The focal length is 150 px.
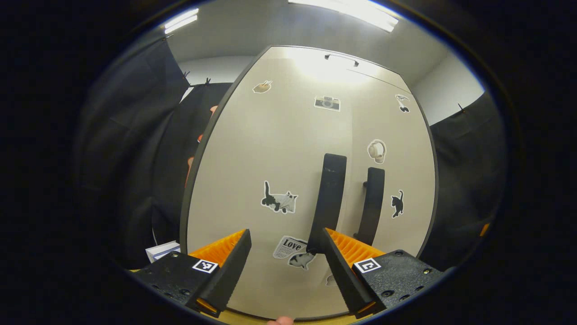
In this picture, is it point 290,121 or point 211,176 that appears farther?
point 290,121

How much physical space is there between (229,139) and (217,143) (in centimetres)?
2.2

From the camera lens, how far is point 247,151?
0.737ft

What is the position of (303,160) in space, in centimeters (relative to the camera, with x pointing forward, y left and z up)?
(21.9, -2.4, 0.7)

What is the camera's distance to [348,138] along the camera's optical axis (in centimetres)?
23.0

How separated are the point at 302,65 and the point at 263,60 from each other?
117 millimetres

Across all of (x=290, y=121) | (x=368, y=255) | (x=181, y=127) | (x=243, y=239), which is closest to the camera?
(x=368, y=255)

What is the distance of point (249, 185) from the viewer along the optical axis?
20.9 centimetres

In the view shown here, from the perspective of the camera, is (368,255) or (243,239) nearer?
(368,255)

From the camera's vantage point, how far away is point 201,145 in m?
0.23

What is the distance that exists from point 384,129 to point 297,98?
0.626ft

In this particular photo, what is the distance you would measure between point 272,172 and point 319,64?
14.23 inches

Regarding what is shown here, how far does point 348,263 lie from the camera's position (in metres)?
0.07

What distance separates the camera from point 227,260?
76 mm

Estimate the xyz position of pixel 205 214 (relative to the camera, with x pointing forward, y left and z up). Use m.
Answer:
(0.195, 0.135, -0.093)

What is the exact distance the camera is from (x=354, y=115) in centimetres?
24.5

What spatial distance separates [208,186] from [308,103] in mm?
247

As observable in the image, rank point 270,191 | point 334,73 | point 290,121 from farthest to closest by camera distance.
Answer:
point 334,73
point 290,121
point 270,191

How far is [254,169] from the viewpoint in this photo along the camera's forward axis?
0.709ft

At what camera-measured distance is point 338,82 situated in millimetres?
276

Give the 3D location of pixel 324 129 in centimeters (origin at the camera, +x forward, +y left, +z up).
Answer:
(23.5, -6.4, 6.9)

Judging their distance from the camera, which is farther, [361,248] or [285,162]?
[285,162]

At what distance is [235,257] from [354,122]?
0.29 meters
